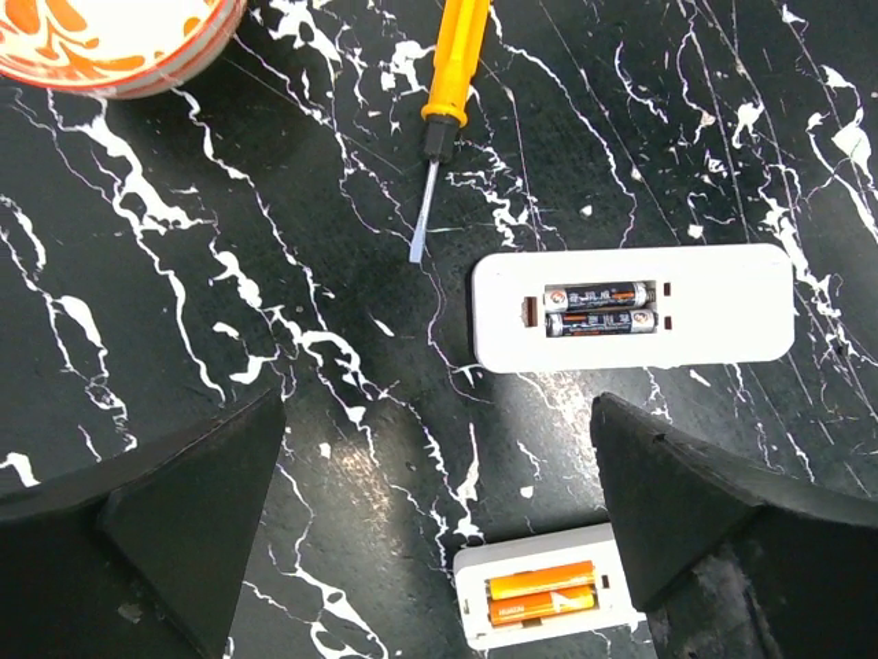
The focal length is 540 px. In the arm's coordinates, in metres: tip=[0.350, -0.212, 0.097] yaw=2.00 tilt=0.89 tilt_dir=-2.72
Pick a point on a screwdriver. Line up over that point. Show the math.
Screwdriver: at (464, 61)
Spot straight below the gripper: (433, 382)
Gap right in the picture ≈ 0.011 m
Gap up in the picture ≈ 0.132 m
Picture right, in the arm's axes = (cos(yaw), sin(yaw)) = (cos(2.00), sin(2.00)) = (-0.416, 0.909)
Picture up, in the arm's axes = (-sin(yaw), cos(yaw)) = (-0.909, -0.416)
Move = gap right × picture right + gap up × picture up = 0.011 × (-0.416, 0.909) + 0.132 × (-0.909, -0.416) = (-0.125, -0.045) m
New position = tip + move = (0.350, -0.212) + (-0.125, -0.045) = (0.225, -0.257) m
Length of the move = √((-0.125)² + (-0.045)²) = 0.133 m
Already lined up (within 0.02 m)? 0.133 ≥ 0.02, so no
